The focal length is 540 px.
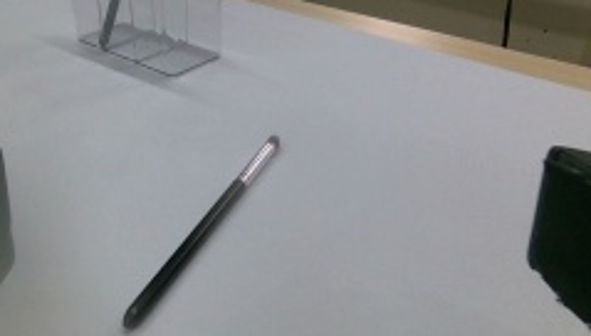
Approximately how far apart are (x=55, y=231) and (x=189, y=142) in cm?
10.1

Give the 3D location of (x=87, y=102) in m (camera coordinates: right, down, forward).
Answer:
(-0.146, -0.046, 0.360)

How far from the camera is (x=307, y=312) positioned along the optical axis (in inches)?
8.80

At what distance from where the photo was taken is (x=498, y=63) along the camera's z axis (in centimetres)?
50.0

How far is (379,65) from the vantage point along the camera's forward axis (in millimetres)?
431

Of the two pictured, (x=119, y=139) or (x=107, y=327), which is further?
(x=119, y=139)

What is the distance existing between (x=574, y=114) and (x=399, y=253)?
19.6cm

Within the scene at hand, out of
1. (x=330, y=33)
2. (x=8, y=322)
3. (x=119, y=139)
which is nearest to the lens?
(x=8, y=322)

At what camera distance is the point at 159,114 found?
350 millimetres

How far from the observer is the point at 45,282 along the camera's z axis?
224 mm

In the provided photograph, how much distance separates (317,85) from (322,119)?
5.1 centimetres

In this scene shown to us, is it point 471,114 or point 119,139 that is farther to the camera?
point 471,114

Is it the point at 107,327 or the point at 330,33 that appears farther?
the point at 330,33

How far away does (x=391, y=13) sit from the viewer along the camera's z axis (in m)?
1.633

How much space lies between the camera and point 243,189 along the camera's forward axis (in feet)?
0.935

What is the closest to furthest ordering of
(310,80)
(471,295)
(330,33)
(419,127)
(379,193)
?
(471,295)
(379,193)
(419,127)
(310,80)
(330,33)

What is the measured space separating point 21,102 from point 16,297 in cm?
18.8

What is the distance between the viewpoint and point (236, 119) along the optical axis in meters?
0.351

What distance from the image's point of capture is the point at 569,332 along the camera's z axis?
22.5 cm

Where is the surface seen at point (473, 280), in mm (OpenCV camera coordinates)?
(74, 47, 245)

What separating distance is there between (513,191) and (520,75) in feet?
0.524

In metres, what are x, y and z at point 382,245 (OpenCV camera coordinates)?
(0.039, 0.035, 0.259)

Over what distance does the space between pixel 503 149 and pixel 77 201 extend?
0.245 metres
